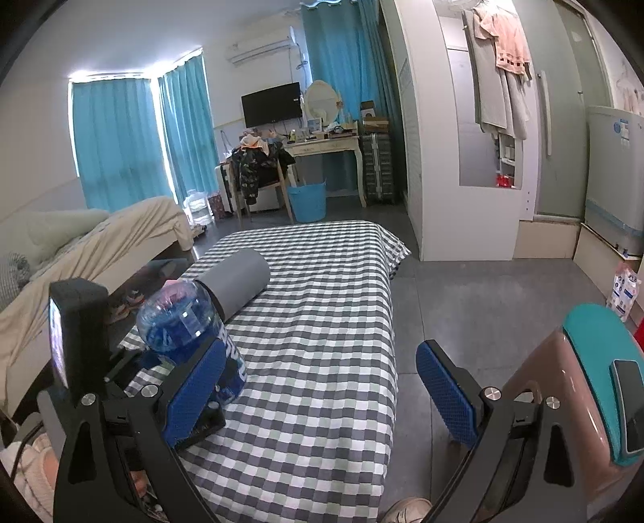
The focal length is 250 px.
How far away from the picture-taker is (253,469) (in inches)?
5.70

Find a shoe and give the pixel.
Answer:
[407, 509]

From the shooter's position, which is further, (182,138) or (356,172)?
(182,138)

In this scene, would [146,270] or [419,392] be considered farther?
[146,270]

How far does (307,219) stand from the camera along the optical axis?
83.12 inches

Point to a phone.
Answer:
[628, 406]

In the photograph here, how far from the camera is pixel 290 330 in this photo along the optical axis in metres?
0.28

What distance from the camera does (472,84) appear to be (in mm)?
770

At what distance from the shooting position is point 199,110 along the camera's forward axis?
100.69 inches

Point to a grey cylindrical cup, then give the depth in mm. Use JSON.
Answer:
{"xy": [238, 282], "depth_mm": 309}

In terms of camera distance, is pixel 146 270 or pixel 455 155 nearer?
pixel 455 155

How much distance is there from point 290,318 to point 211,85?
3.44m

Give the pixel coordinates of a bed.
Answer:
[81,250]

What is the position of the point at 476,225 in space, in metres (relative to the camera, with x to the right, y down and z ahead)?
(0.820, -0.240, 1.132)

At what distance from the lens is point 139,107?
85.51 inches

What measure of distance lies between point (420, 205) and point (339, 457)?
129.0 centimetres

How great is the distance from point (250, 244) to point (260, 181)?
1441mm

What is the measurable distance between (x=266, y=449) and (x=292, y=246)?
1.252 feet

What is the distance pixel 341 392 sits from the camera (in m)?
0.20

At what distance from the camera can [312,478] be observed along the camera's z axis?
135 millimetres

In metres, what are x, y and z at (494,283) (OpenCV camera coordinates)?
(0.869, 0.064, 1.041)
